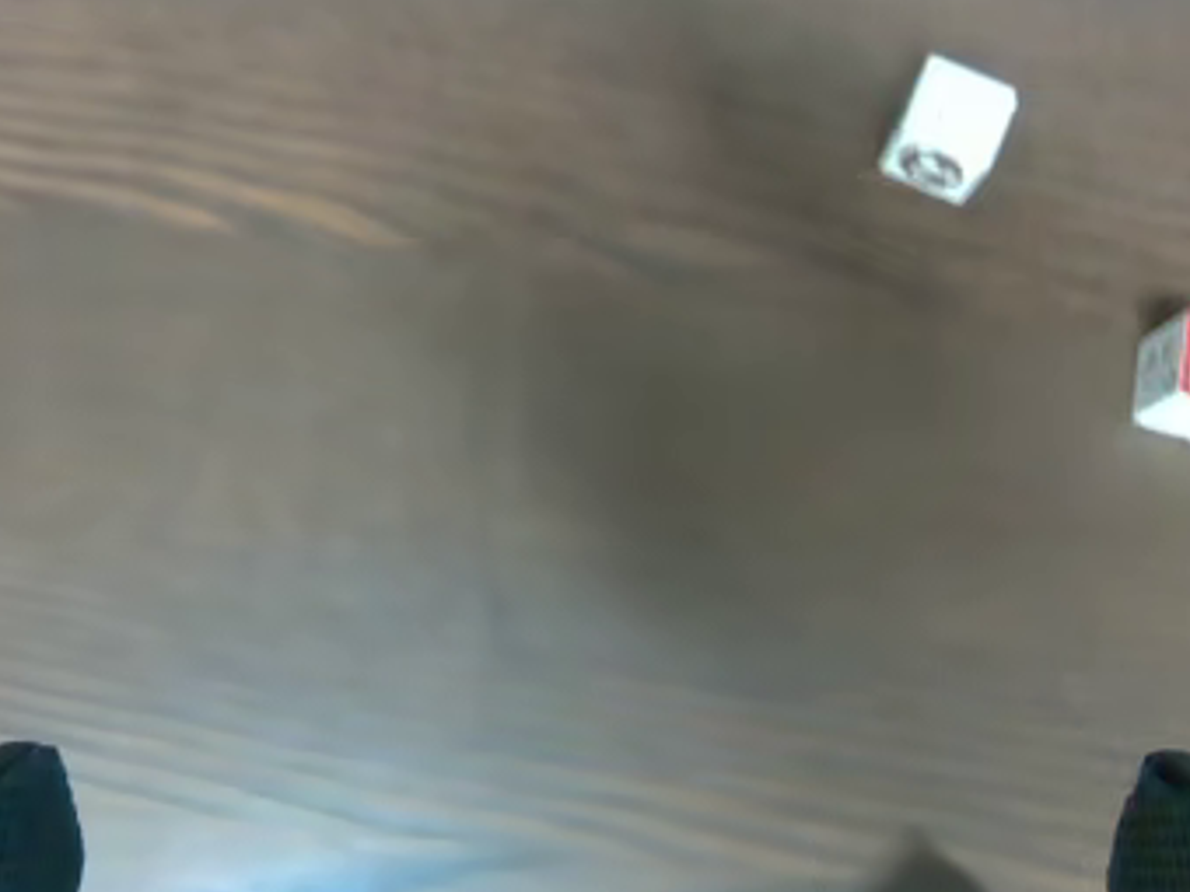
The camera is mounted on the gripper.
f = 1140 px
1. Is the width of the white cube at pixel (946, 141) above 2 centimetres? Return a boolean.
True
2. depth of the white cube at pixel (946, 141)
14.3 inches.
